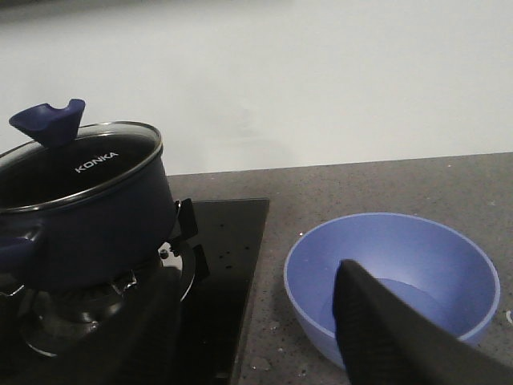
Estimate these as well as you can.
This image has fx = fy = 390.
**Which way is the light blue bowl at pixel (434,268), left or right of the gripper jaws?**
Right.

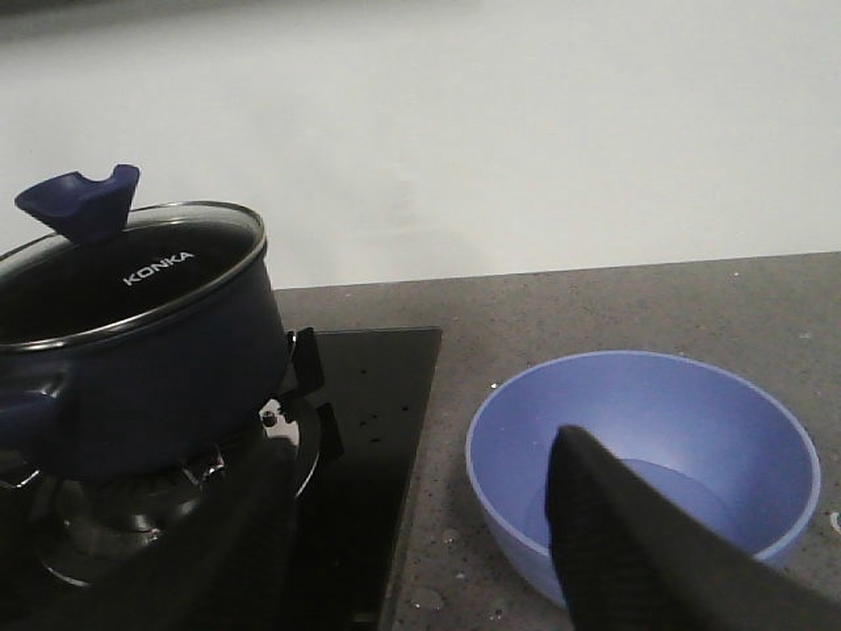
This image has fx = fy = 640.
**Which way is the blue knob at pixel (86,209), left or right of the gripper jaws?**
Left.

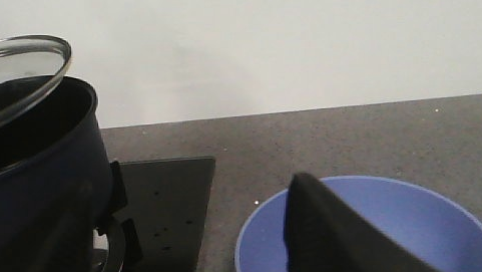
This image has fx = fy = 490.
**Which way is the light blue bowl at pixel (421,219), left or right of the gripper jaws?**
Right.

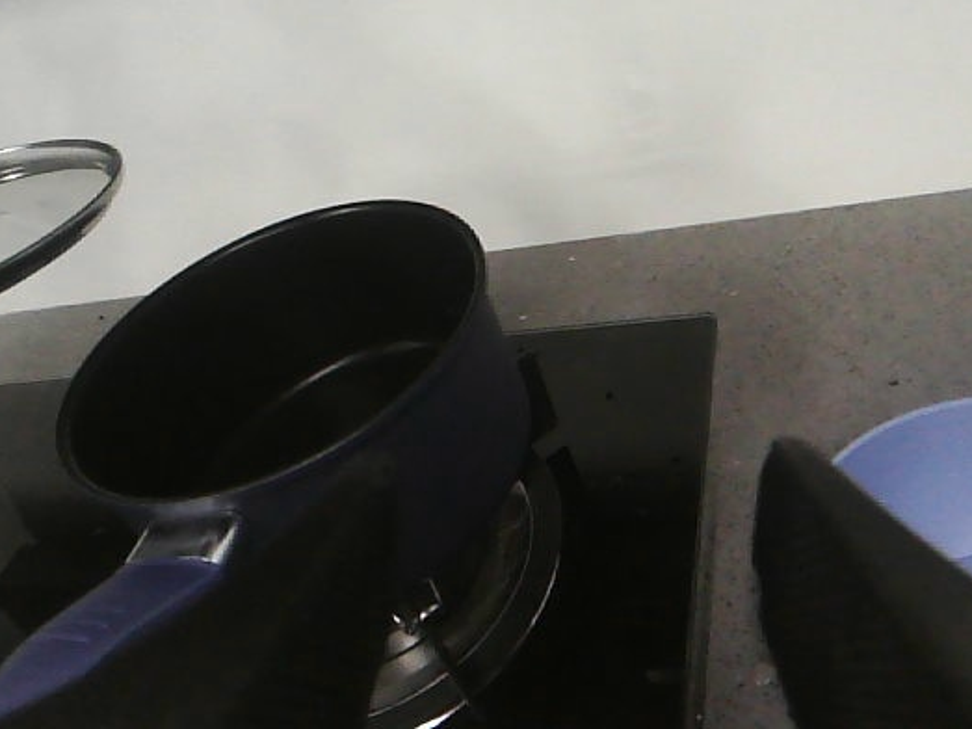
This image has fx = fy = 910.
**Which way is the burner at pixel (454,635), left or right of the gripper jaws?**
Left.

